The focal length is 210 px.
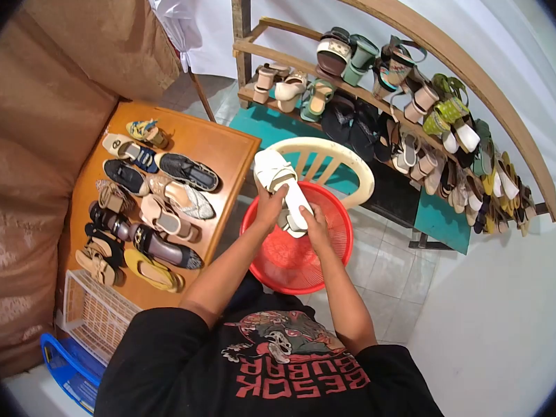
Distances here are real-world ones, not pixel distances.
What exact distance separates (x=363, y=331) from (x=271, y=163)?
46.9cm

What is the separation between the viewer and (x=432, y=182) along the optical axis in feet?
2.278

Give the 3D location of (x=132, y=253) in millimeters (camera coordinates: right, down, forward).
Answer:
(-489, 152, 585)

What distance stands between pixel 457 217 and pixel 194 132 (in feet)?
4.766

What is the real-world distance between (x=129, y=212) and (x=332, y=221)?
0.895 meters

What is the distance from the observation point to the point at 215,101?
1.560m

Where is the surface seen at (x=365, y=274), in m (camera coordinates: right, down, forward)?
(0.656, 0.495, 1.456)

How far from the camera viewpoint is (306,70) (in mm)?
493

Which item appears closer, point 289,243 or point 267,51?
point 267,51

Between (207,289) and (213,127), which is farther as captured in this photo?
(213,127)

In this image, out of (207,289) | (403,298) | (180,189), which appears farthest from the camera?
(403,298)

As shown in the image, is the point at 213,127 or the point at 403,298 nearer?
the point at 213,127

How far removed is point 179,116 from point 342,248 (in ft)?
2.881

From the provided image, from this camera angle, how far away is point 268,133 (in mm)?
888

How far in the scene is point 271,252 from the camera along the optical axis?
3.284ft

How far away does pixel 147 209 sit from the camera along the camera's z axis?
2.026 feet

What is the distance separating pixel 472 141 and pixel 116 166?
1192 mm

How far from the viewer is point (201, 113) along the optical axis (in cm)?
150.0

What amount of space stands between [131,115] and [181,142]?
0.342m

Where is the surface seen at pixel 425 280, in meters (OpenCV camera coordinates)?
(1.292, 0.634, 1.477)

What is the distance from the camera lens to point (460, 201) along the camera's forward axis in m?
0.655

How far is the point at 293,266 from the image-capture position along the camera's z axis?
3.289 ft

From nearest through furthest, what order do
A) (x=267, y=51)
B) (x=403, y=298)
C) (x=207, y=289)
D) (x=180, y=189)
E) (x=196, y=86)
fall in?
1. (x=207, y=289)
2. (x=267, y=51)
3. (x=180, y=189)
4. (x=196, y=86)
5. (x=403, y=298)
